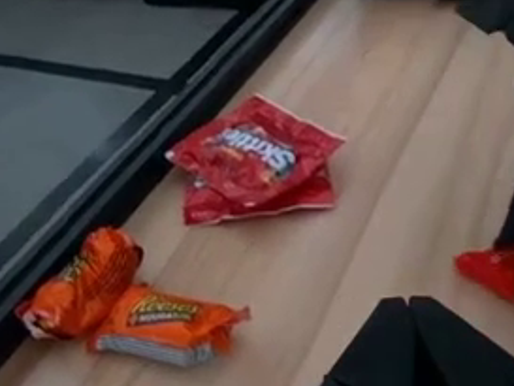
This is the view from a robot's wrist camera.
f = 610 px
Once the picture is rotated 180 degrees, which would have the smaller top-origin y pixel value, the red pack at 257,149 or the orange pack at 68,307? the orange pack
To shift a zoomed-in viewing window from the orange pack at 68,307 over to the red pack at 257,149, would the window move left or right? right
Suppose someone mistakenly exchanged the positions of the red pack at 257,149 and the orange pack at 68,307. Would the red pack at 257,149 end up on the left or right of the orange pack at 68,307 from this camera's view? left
